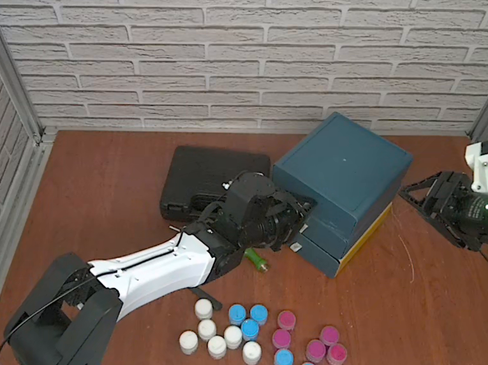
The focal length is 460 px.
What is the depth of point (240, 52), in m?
1.081
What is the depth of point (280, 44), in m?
1.069
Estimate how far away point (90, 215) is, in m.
1.077
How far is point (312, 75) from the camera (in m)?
1.134
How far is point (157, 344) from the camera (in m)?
0.874
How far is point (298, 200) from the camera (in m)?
0.822
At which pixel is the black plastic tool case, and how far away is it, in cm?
(185, 170), 108.8 cm
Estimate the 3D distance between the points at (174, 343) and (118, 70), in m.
0.648
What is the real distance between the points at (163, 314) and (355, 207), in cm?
42.9
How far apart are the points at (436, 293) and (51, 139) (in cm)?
100.6
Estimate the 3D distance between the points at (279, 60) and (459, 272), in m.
0.620
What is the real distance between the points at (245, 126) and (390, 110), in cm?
38.8
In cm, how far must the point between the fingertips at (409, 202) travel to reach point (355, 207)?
12.4
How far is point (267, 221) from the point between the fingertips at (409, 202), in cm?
21.7
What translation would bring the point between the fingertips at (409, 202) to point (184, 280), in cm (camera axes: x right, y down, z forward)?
-32.7, 9.8, -8.5
